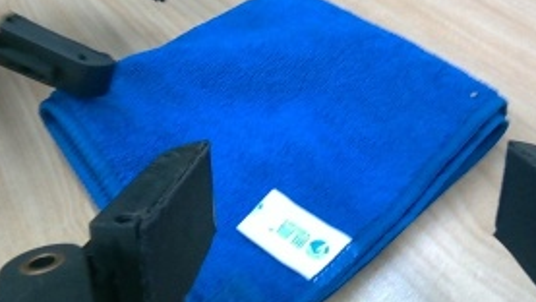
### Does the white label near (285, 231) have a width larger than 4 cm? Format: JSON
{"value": false}

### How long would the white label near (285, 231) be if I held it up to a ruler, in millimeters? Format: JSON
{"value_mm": 34}

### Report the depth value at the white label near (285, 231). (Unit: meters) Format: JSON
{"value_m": 0.149}

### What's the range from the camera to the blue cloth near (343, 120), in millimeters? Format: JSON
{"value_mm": 176}

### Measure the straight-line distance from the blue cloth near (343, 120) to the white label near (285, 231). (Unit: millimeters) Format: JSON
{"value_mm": 53}

